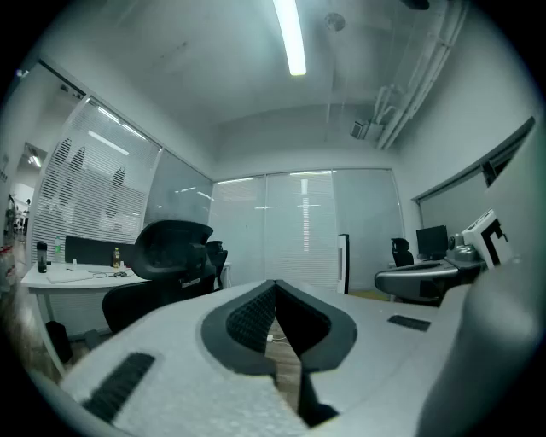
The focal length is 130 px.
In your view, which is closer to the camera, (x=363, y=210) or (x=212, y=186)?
(x=363, y=210)

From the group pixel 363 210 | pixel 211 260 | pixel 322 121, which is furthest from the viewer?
pixel 322 121

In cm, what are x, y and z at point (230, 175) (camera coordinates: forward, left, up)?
(250.3, 86.9, 86.9)

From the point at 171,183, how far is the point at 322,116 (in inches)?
124.27

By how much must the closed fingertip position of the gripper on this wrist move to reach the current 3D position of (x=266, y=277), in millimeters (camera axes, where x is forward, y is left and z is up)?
(1862, 112, -927)

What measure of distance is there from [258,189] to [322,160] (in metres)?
1.307

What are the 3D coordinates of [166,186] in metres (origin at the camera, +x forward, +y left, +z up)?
(1.550, 1.562, 0.458)

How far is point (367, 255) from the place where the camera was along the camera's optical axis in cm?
172.5

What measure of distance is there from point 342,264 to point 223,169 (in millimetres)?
2773

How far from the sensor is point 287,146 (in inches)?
92.26

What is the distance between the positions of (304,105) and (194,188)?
9.135 ft

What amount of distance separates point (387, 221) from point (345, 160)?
4.236 ft

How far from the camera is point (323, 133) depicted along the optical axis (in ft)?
7.291

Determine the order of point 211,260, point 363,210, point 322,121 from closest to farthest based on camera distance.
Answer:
point 211,260
point 363,210
point 322,121

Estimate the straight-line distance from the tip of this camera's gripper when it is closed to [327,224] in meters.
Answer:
2.019

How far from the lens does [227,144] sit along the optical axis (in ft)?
8.891

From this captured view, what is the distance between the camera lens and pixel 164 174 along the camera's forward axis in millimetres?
1487

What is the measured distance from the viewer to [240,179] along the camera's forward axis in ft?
8.075

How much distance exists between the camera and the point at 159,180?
1416 millimetres

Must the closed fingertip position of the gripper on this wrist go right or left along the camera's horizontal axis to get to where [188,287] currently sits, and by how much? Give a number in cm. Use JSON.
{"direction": "left", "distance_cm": 29.7}

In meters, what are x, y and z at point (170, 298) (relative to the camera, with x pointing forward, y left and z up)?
(0.288, 0.310, -0.244)

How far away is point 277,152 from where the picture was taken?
7.752ft

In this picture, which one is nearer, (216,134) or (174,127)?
(174,127)

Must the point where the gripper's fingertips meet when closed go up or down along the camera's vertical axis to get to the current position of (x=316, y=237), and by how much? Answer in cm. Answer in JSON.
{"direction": "down", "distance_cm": 26.2}

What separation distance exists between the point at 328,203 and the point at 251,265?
1644 millimetres

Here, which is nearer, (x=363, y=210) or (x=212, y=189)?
(x=363, y=210)

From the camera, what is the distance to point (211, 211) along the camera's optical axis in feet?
8.095
